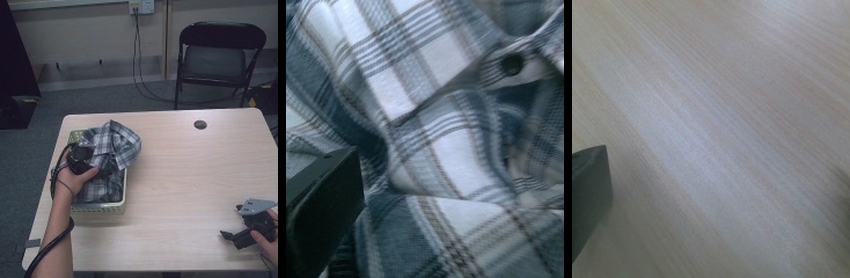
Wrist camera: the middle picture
Input: What gripper opening do I need for the dark button at (x=512, y=64) in centimeters?
Output: 1.0 cm.
Input: Compute the depth of the dark button at (x=512, y=64) in camera coordinates.
[A] 19.9 cm
[B] 11.4 cm
Output: B
